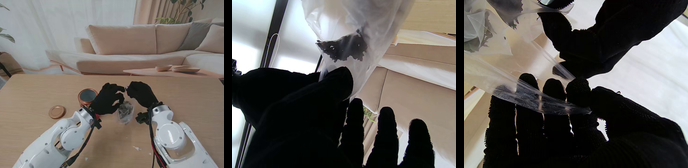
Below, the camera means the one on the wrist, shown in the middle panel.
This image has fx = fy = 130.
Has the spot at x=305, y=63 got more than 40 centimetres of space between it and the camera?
yep

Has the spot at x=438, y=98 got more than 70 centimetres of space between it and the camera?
nope

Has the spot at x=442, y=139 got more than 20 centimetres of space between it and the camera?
yep

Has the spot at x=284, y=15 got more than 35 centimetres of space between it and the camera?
yep

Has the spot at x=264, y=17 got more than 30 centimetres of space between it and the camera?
yep

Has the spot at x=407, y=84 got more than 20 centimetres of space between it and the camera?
yep

